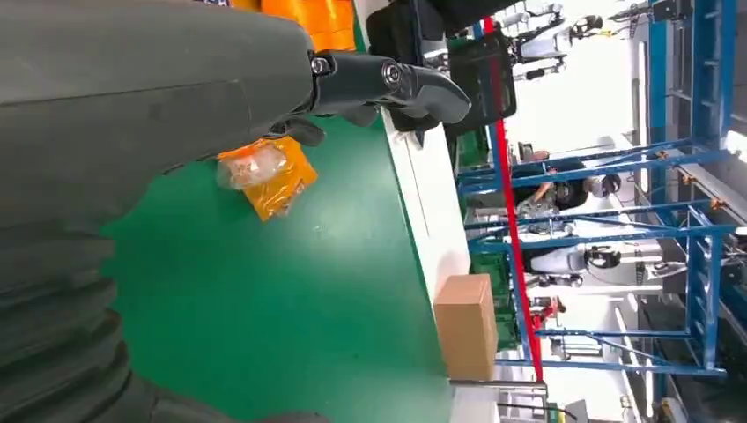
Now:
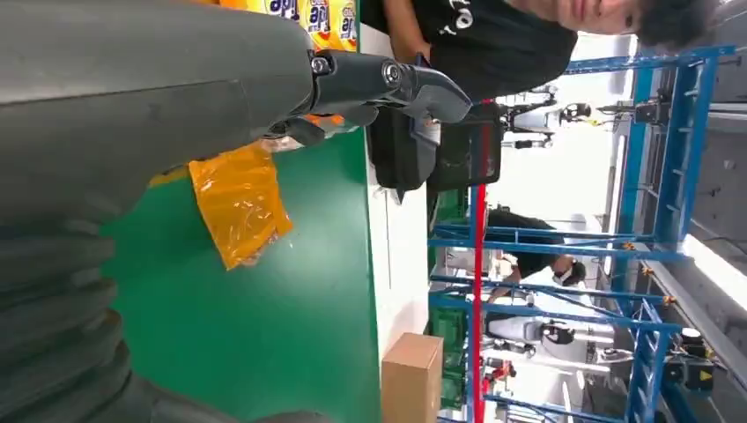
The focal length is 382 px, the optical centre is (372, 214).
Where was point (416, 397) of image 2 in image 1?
[472, 333]
